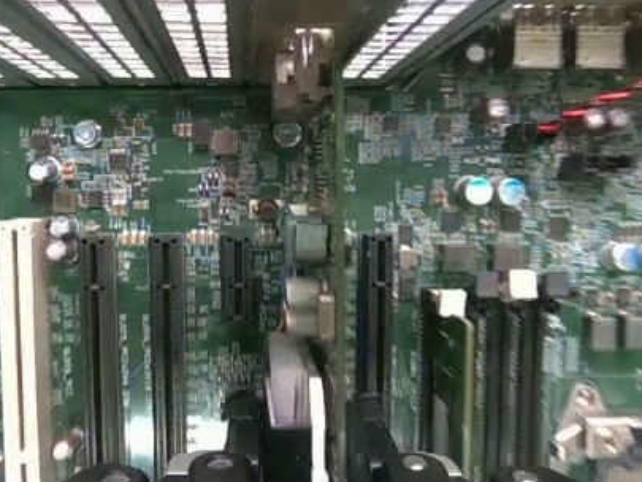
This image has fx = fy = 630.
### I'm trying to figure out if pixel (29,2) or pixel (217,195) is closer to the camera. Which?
pixel (29,2)

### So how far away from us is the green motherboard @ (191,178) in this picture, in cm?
18.2

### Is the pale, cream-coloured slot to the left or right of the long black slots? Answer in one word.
Left

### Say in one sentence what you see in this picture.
A close-up, top-down view of a green computer circuit board with expansion slots, memory slots and many small components, with a gripper's dark fingers at the bottom.

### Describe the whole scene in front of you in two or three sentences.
A green circuit board fills most of the view, covered with small chips, round metal capacitors and long slots, mostly black with a pale one at the far left. A circuit board standing on edge runs down the middle, and vented metal strips with light coming through sit along the top. Red wires are visible at the upper right, and dark gripper parts show at the bottom.

